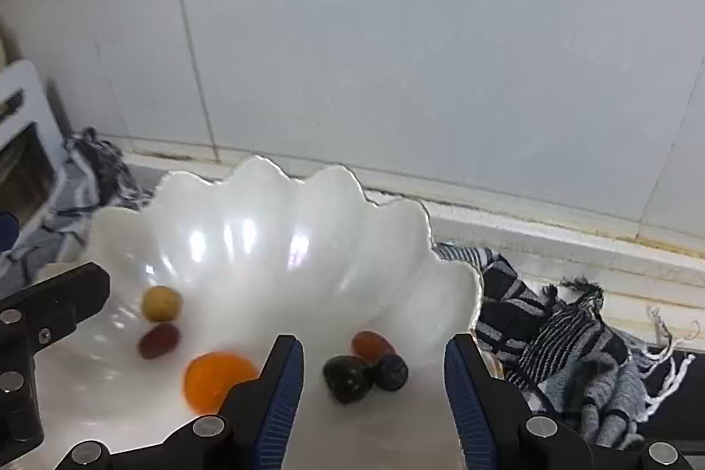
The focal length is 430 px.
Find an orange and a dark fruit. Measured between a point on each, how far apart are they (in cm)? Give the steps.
Orange: at (212, 374), depth ≈ 20.3 cm
Dark fruit: at (346, 374), depth ≈ 22.5 cm
Gap across the image ≈ 7.0 cm
Depth gap = 22.5 - 20.3 = 2.2 cm
Straight-line distance = sqrt(gap across the image^2 + depth gap^2) = sqrt(7.0^2 + 2.2^2) = 7.3 cm
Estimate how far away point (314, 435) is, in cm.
22.0
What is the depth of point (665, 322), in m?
0.272
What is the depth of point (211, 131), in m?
0.321
